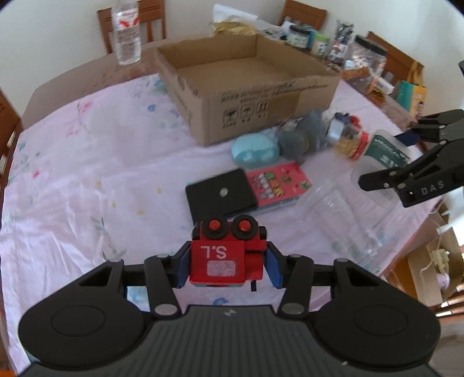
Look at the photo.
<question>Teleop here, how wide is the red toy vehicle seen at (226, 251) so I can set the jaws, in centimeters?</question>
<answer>4.7 centimeters</answer>
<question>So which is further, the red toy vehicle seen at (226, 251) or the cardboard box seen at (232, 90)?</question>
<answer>The cardboard box</answer>
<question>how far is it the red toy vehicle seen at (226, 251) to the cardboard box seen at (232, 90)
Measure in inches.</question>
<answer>6.9 inches</answer>
